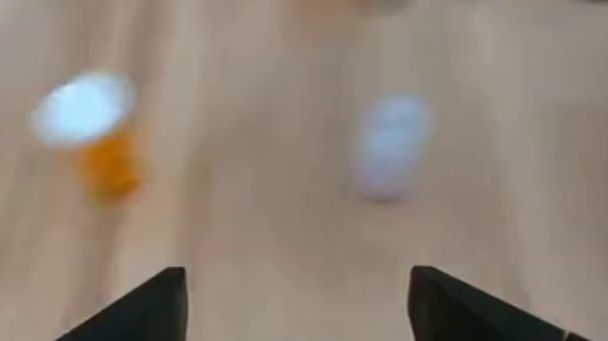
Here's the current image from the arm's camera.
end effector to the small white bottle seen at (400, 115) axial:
19 cm.
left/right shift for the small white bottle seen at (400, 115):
7 cm right.
